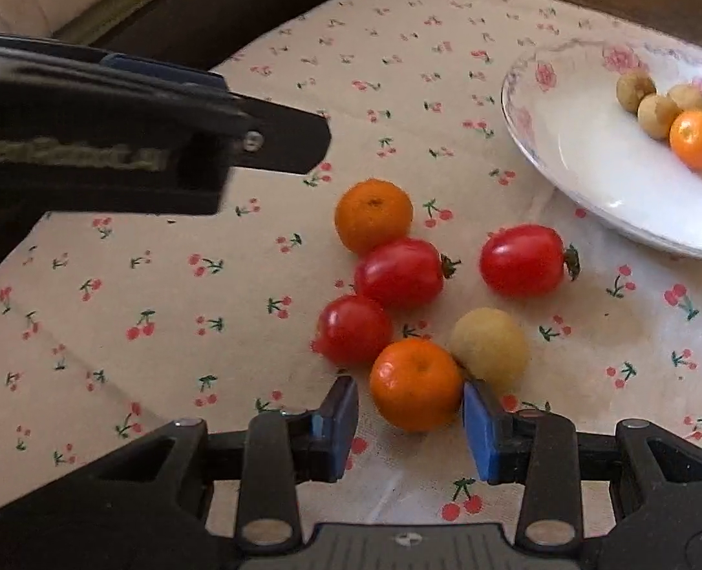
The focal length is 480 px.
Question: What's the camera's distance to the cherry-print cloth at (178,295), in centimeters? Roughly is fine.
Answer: 22 centimetres.

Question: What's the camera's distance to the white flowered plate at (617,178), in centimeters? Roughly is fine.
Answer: 22 centimetres.

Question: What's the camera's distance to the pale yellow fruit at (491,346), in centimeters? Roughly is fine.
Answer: 16 centimetres.

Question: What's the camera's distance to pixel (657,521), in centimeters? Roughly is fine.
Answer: 5 centimetres.

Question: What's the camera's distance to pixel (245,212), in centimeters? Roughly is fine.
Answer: 24 centimetres.

